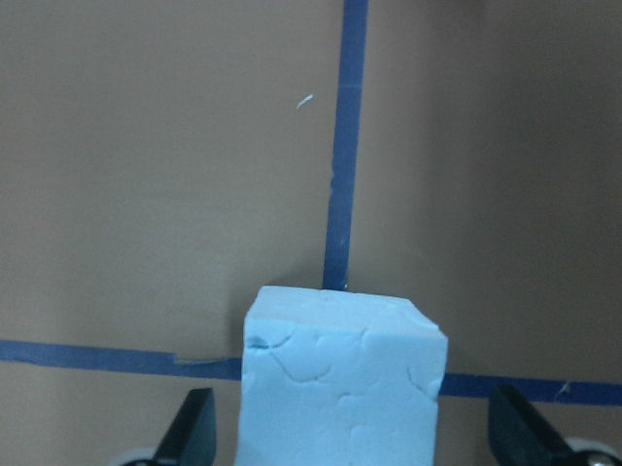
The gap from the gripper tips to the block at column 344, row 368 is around 35 mm.
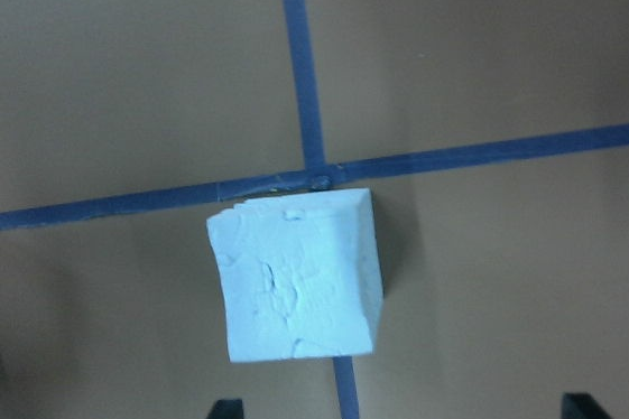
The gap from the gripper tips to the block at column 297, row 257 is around 69 mm.
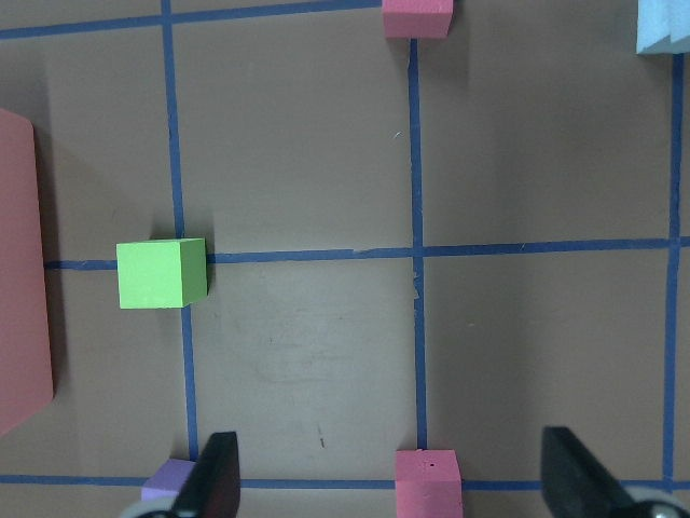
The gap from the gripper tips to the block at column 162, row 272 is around 340 mm.
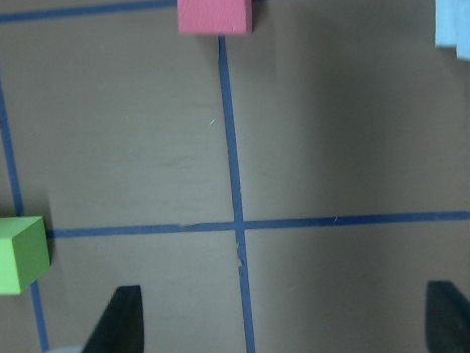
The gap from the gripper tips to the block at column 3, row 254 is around 394 mm.
